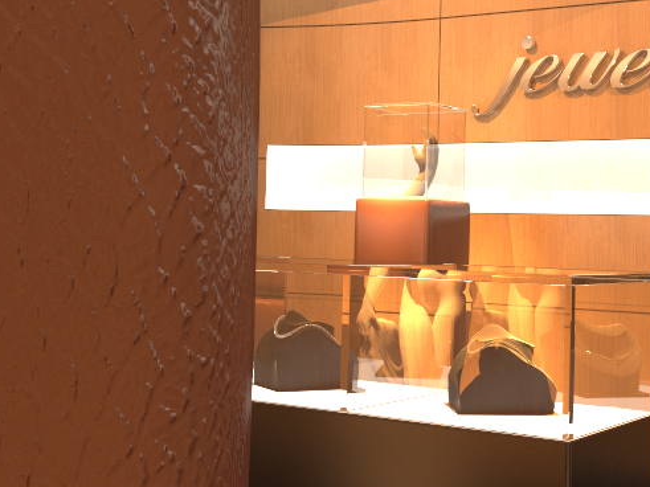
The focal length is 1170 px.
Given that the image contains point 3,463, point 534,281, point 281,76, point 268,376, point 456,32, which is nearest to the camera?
point 3,463

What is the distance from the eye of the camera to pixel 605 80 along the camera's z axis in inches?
247

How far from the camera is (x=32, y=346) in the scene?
257 mm

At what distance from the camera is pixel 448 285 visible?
9.33 ft

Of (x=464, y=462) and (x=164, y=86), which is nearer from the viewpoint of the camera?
(x=164, y=86)

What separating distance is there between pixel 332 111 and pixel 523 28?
1.33m

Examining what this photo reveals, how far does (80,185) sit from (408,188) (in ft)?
19.2

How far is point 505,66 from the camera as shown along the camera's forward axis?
662 centimetres

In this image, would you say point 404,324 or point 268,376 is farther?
point 268,376

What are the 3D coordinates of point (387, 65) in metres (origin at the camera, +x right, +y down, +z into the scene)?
(0.38, -1.08, 7.06)

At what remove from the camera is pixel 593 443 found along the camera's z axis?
109 inches

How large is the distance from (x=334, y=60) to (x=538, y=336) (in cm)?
473

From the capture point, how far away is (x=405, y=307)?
9.56 ft

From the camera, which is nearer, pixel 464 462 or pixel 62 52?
pixel 62 52

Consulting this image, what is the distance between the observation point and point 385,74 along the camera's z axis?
7.06 m

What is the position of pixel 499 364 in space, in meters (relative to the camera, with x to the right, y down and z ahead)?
(0.41, 0.28, 2.76)

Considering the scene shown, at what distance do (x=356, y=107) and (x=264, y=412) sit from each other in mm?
4209

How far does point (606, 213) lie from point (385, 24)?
5.98 feet

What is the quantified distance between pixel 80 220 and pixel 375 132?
236 inches

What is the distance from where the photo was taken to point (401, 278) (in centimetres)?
292

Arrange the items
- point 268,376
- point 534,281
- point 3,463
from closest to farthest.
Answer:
point 3,463, point 534,281, point 268,376

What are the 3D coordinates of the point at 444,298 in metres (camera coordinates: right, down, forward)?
(0.29, 0.13, 2.85)

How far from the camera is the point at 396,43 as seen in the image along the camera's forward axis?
7028 mm
